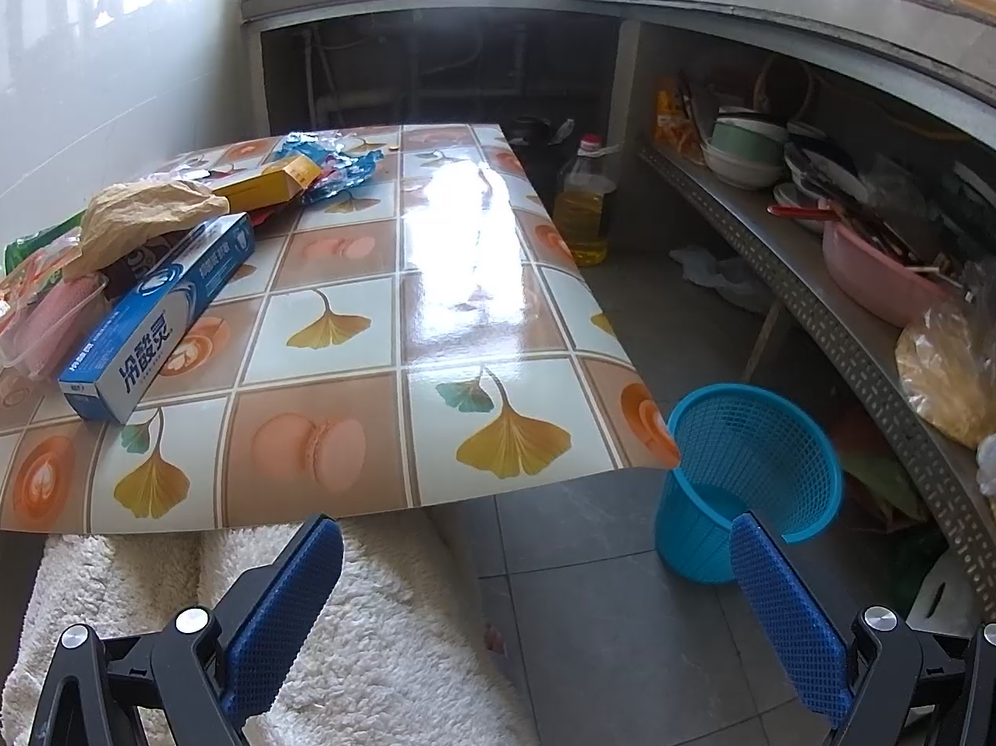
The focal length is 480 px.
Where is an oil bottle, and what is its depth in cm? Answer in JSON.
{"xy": [584, 193], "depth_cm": 111.5}
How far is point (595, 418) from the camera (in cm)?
23.2
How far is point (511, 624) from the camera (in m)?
0.587
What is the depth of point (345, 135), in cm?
56.5
